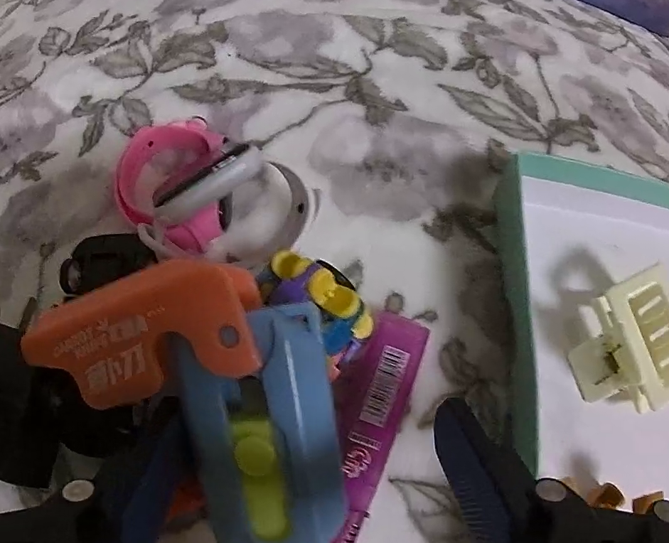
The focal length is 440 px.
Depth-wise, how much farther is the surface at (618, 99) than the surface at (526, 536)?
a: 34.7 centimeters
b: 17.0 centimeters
b
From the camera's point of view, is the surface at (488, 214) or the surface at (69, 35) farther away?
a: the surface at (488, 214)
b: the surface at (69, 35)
b
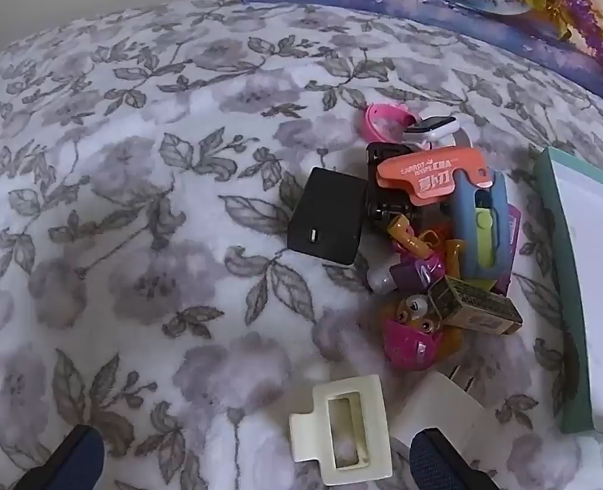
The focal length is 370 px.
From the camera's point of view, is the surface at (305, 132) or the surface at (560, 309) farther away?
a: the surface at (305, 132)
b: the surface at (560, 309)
a
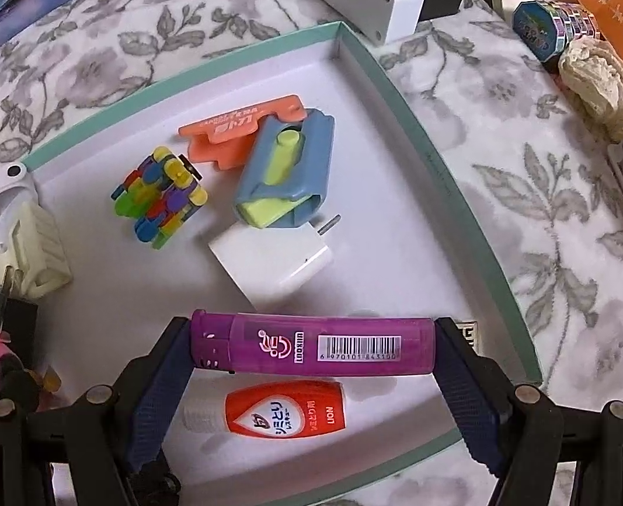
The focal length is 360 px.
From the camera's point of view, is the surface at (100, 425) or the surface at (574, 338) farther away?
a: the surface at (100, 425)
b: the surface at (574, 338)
b
